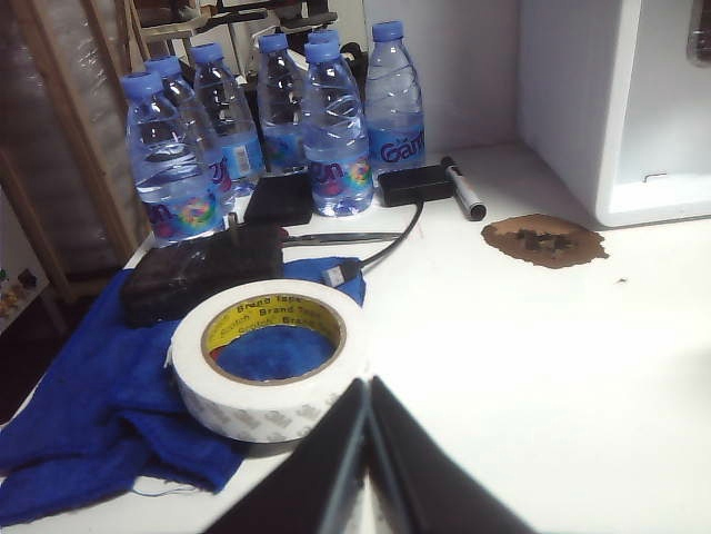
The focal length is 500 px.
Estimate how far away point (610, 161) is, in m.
0.40
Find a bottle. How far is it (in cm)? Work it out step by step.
Pixel: (171, 178)
Edge pixels: (131, 166), (194, 145)
Apparent size = sqrt((194 - 131)**2 + (166 - 145)**2) = 66 px
True size ~ 5.8 cm
Distance from the camera = focal length * true size / apparent size = 500 * 5.8 / 66 = 43.9 cm
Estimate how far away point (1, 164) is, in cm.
160.6
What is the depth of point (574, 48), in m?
0.43
